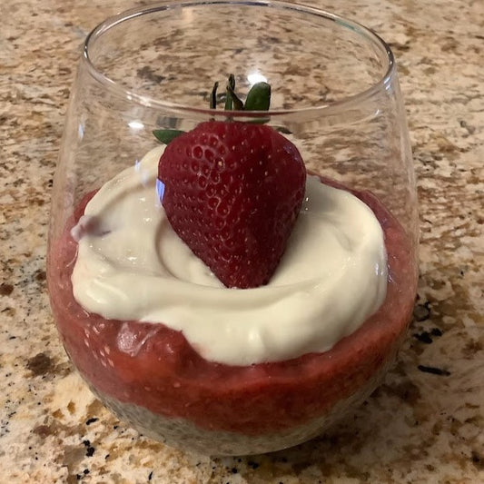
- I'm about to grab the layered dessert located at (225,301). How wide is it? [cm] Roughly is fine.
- 9 cm
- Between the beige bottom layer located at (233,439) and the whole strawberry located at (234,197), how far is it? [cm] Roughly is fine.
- 6 cm
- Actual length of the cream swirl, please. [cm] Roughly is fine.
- 8 cm
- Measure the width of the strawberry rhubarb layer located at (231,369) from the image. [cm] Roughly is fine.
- 8 cm
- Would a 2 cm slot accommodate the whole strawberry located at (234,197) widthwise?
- Nope
